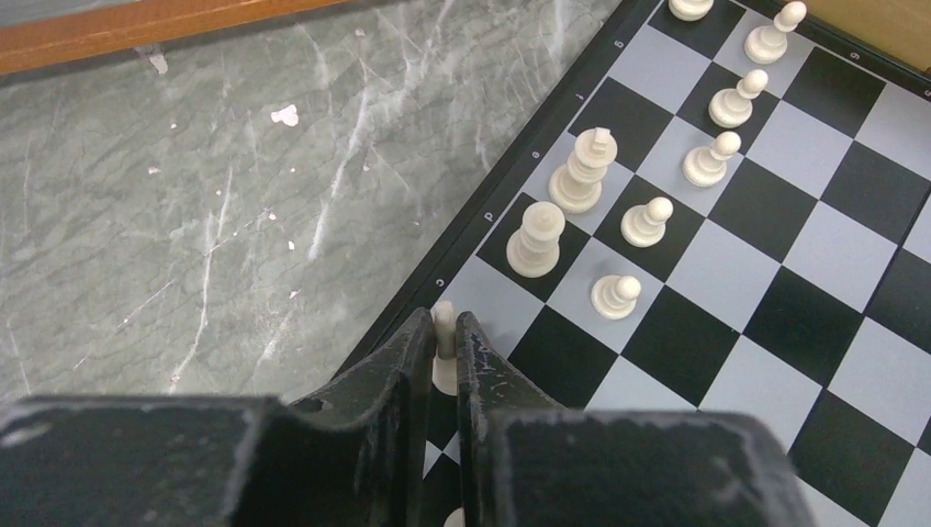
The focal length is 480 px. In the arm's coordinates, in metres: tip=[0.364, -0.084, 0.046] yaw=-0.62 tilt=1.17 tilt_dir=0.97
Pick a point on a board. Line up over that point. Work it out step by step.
Board: pixel (774, 332)
Where the gripper would land: (445, 322)
Gap right in the picture ~ 0.116 m
Gap up in the picture ~ 0.001 m
Picture right, in the arm's axes = (cos(yaw), sin(yaw)) = (cos(-0.62), sin(-0.62)) = (0.814, -0.581)
Picture up, in the arm's axes = (-sin(yaw), cos(yaw)) = (0.581, 0.814)
Move = gap right * picture right + gap up * picture up = 0.116 * (0.814, -0.581) + 0.001 * (0.581, 0.814) = (0.095, -0.067) m
New position = tip + move = (0.364, -0.084) + (0.095, -0.067) = (0.459, -0.151) m
Distance to move = sqrt(0.095**2 + (-0.067)**2) = 0.116 m
Lined up before moving (within 0.02 m)? 0.116 >= 0.02, so no
